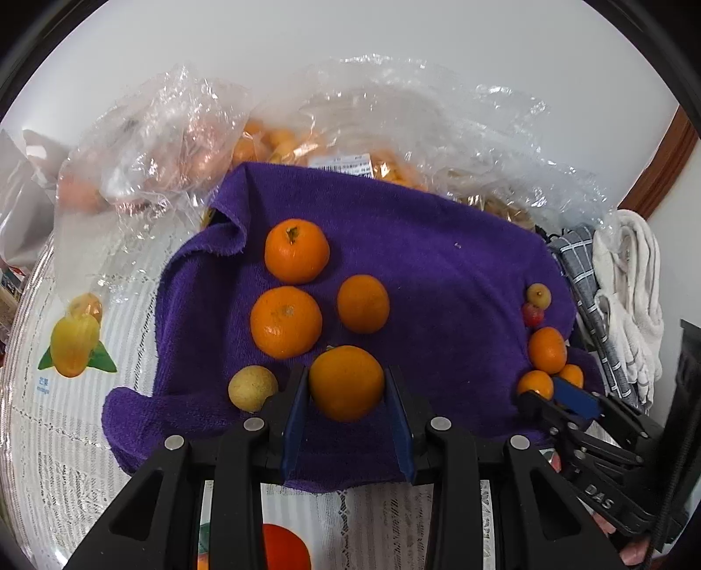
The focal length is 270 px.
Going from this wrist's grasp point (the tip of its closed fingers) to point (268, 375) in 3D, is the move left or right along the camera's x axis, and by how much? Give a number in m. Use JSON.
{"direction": "left", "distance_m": 0.038}

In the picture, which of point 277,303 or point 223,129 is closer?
point 277,303

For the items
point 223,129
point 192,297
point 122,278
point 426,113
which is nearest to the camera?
point 192,297

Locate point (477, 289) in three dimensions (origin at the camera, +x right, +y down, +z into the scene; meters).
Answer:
(0.114, -0.013, 0.215)

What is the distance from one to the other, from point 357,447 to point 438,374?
7.2cm

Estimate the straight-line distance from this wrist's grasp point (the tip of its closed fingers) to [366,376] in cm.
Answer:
2.5

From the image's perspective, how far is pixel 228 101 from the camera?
0.558 feet

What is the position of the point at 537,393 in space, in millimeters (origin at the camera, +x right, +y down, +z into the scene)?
(129, 60, 141)

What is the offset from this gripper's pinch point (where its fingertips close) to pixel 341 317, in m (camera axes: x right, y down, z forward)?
(-0.003, -0.027, 0.027)

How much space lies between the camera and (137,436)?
7.9 centimetres

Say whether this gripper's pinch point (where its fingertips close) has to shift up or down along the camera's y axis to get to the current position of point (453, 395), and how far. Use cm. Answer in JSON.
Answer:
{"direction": "down", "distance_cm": 2.6}

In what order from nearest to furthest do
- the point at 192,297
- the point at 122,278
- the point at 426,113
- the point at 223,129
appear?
the point at 192,297
the point at 122,278
the point at 223,129
the point at 426,113

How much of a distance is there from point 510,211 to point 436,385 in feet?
0.776

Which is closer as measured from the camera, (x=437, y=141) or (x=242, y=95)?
(x=242, y=95)

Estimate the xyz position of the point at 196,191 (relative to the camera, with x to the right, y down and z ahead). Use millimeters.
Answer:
(-112, -84, 167)

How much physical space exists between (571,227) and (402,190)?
12.36 inches

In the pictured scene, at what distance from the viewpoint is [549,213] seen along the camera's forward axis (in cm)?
30.8

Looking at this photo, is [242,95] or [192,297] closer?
[192,297]

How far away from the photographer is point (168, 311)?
0.115m

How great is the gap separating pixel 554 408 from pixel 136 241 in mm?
327

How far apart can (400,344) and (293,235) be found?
96 mm

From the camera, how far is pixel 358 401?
104 millimetres

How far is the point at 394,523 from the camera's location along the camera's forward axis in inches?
4.58

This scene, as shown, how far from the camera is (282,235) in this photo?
153 mm

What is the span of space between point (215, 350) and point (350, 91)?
0.248 m

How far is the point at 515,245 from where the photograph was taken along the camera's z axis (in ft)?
0.779

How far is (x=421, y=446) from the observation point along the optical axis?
2.77 inches
